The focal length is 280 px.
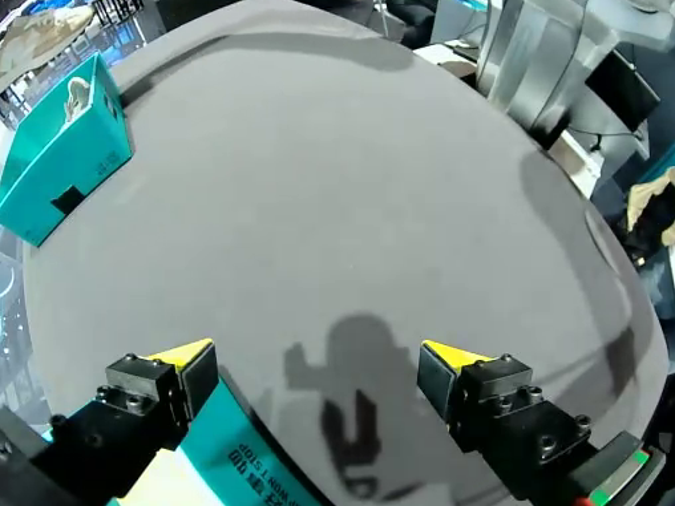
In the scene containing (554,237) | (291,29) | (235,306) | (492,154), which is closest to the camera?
(235,306)

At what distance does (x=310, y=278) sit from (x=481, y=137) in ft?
1.161

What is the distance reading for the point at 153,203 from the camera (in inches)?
13.72

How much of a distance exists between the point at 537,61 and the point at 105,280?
101.6cm

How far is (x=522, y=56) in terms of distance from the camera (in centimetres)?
47.0

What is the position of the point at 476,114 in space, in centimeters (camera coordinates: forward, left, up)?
(41.2, -24.8, 24.3)

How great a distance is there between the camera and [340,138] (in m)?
0.385

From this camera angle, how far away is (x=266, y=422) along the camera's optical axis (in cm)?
25.2

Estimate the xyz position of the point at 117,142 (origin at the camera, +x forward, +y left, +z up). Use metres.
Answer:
(0.343, 0.374, 0.185)

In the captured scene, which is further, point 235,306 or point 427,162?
point 427,162

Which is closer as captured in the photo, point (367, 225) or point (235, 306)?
point (235, 306)

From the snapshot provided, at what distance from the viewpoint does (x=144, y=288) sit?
0.992ft

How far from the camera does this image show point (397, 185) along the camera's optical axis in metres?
0.354

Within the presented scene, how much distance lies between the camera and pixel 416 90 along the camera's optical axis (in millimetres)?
430

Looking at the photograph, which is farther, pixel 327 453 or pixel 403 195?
pixel 403 195

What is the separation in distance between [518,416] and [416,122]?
0.432 metres

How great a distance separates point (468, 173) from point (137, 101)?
2.270ft

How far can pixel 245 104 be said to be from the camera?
42.0cm

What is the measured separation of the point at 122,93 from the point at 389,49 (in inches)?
26.39

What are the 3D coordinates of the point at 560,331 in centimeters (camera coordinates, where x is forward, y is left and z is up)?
(27.9, -29.9, -10.7)

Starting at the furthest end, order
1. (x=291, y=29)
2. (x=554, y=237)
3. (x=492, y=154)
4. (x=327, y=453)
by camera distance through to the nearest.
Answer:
(x=291, y=29)
(x=492, y=154)
(x=554, y=237)
(x=327, y=453)

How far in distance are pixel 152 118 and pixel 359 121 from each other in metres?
0.408

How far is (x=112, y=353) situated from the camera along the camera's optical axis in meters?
0.267
